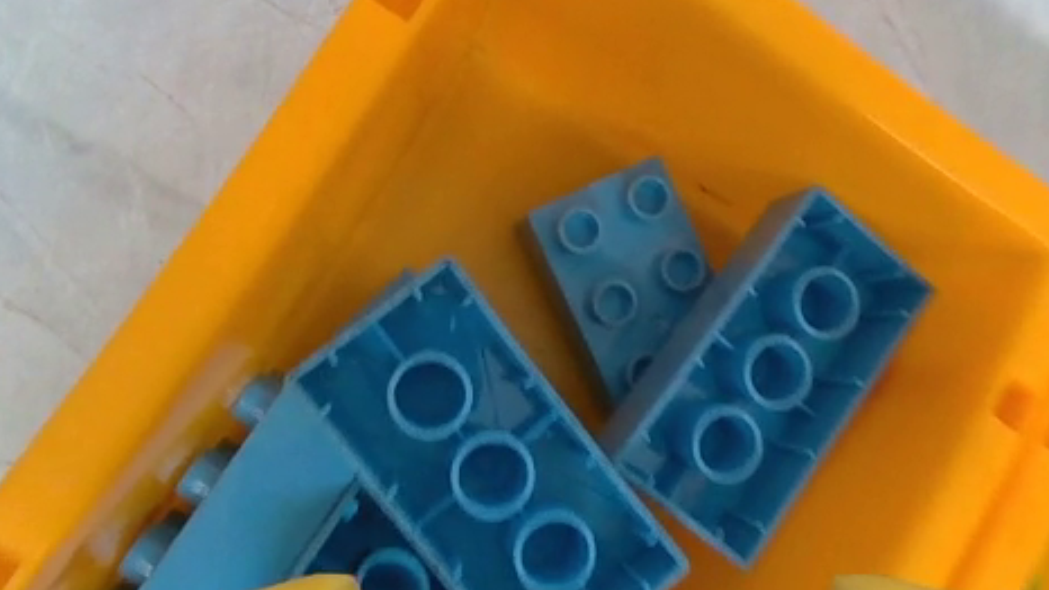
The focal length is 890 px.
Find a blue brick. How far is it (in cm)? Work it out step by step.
Position in the image: (768, 365)
Edges: (671, 507), (866, 231)
Size in pixels = √((866 - 671)² + (507 - 231)²) = 338 px
Physical size ≈ 6.1 cm
Distance from the camera = focal length × physical size / size in pixels = 890 × 6.1 / 338 = 16.1 cm
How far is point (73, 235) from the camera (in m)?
0.178
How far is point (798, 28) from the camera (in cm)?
13.4
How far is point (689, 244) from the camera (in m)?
0.182
